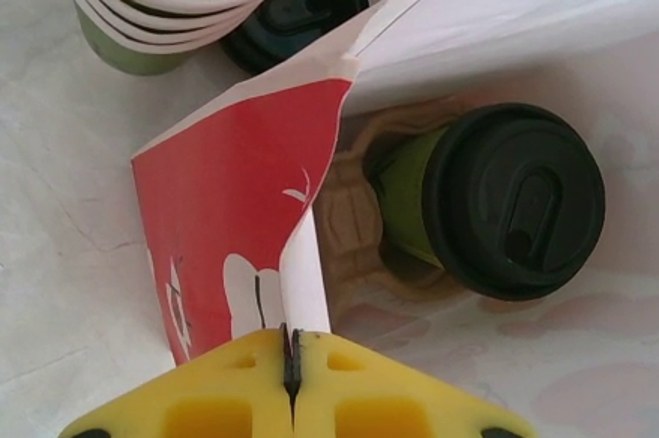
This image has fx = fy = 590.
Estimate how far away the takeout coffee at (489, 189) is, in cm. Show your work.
Actual size ≈ 7.5 cm
Edges: (474, 110), (510, 300)
Apparent size = √((510 − 474)² + (300 − 110)²) = 193 px
Depth = focal length × actual size / apparent size = 590 × 7.5 / 193 = 22.9 cm
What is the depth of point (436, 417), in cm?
6.7
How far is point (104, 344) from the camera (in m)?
0.304
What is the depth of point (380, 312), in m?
0.273
